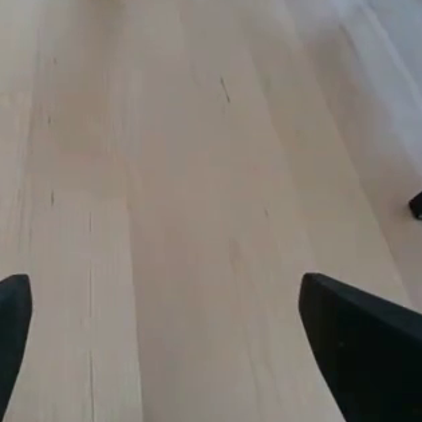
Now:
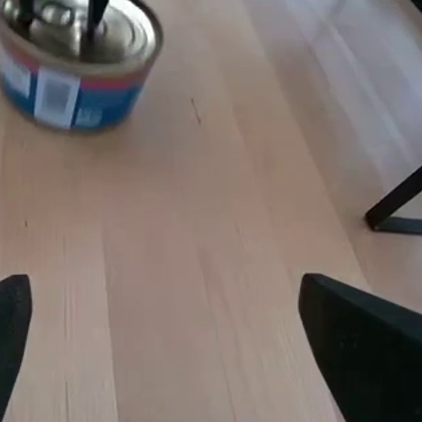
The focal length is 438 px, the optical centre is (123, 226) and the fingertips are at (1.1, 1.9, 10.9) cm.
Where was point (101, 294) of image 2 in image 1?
[125, 273]
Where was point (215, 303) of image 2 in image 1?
[240, 287]
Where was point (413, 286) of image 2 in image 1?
out of view
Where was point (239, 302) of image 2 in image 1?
[265, 287]
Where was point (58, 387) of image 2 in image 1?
[81, 366]
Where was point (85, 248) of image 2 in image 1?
[109, 226]
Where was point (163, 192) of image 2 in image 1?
[190, 173]
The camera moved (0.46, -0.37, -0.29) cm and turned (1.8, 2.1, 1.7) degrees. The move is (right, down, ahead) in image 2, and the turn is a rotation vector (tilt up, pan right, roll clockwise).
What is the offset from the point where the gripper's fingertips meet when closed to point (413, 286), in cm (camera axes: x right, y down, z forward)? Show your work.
Match in image 1: out of view, so can't triangulate
Estimated depth ≈ 23.4 cm
Right of the camera ≈ 15.7 cm
Down from the camera ≈ 3.2 cm
Offset = (right, down, depth) − fingertips = (15.7, 3.2, 23.4) − (1.1, 1.9, 10.9) = (14.6, 1.3, 12.5) cm
Between the fingers? no
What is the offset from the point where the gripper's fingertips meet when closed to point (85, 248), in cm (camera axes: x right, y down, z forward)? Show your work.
Match in image 1: (109, 226)
Lens distortion: small
With the camera's turn undone = (109, 226) rotated by (-1.8, -2.1, -1.7) degrees = (93, 240)
Disparity in x = 93 − 85 = 8 px, too small to triangulate
Estimated depth ≈ 19.4 cm
Right of the camera = (x − centre x) × depth ÷ focal length = (85 − 123) × 19.4 ÷ 438 = -1.7 cm
Down from the camera = (y − centre y) × depth ÷ focal length = (248 − 226) × 19.4 ÷ 438 = 1.0 cm
Offset = (right, down, depth) − fingertips = (-1.7, 1.0, 19.4) − (1.1, 1.9, 10.9) = (-2.8, -0.9, 8.5) cm
Between the fingers? no
